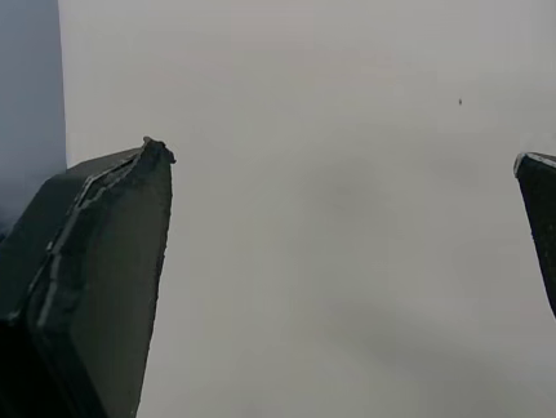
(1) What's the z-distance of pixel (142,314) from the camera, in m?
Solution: Approximately 0.080 m.
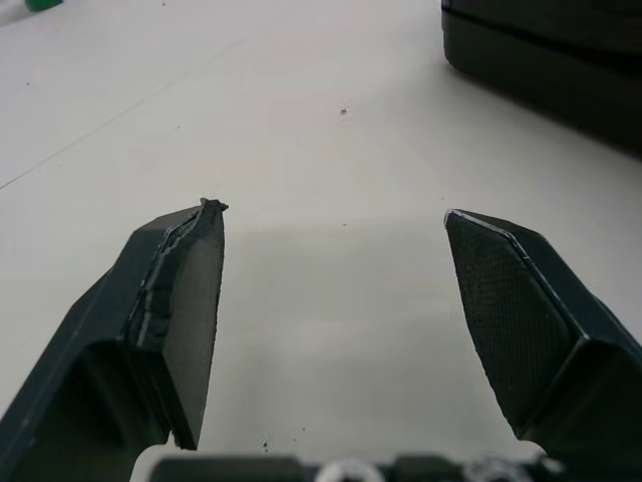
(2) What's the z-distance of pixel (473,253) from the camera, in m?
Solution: Approximately 0.086 m.
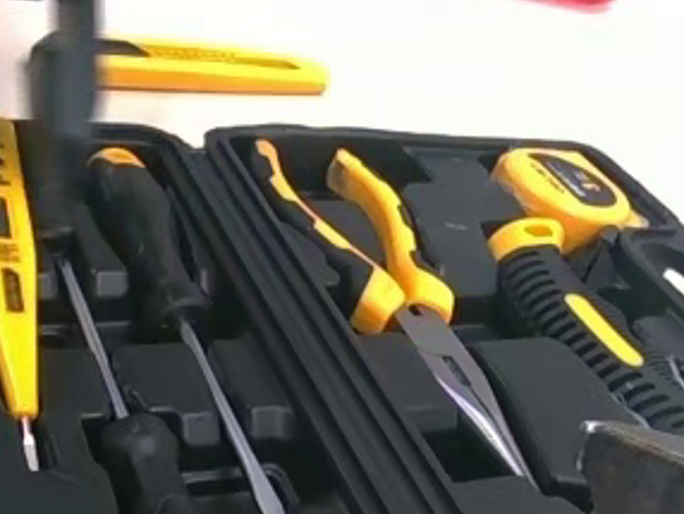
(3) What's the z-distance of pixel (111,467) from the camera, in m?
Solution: Approximately 0.207 m.
